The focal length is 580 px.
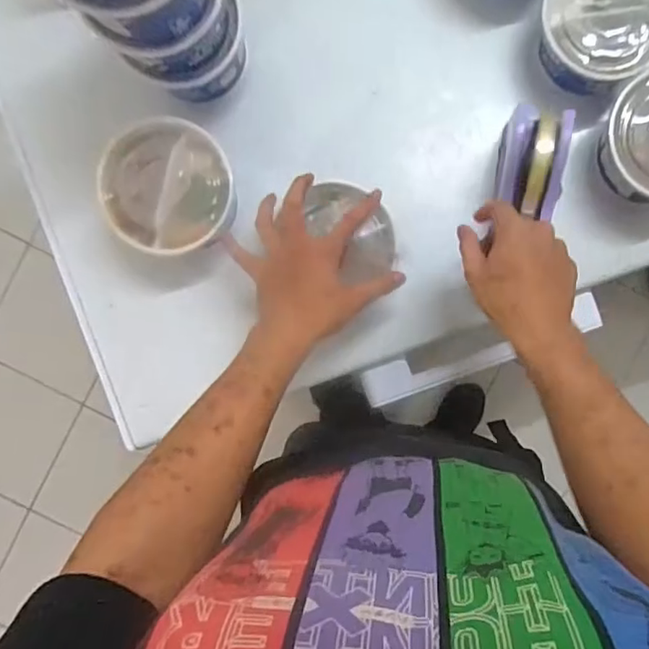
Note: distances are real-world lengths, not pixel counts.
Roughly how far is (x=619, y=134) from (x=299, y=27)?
1.166ft

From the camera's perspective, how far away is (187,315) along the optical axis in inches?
25.74

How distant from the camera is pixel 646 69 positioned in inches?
21.62

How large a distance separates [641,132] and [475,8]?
22.5 cm

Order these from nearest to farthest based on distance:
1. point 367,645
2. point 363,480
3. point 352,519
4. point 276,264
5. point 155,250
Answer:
1. point 367,645
2. point 352,519
3. point 363,480
4. point 276,264
5. point 155,250

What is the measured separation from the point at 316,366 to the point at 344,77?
0.320 meters

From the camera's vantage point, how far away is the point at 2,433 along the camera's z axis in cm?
165.5

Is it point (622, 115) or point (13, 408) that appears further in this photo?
point (13, 408)

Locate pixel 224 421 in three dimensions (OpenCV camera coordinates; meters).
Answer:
(-0.073, 0.075, 0.446)

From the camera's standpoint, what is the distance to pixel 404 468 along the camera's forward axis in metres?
0.385

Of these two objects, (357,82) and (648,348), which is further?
(648,348)

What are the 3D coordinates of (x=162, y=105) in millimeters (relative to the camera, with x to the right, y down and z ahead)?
(-166, -229, 658)

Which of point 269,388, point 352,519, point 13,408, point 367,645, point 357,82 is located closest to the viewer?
point 367,645

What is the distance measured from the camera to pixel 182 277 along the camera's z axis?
64.9 cm

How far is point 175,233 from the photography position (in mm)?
596

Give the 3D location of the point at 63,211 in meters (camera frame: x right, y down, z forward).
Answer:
(-0.273, -0.117, 0.670)

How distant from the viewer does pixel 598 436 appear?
0.393 m

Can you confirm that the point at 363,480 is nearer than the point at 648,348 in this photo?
Yes

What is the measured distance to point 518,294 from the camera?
0.448 metres

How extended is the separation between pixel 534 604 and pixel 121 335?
53.2 cm

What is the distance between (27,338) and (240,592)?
1.649 m

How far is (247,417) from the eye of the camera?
0.453 m

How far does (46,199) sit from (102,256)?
9.3 centimetres
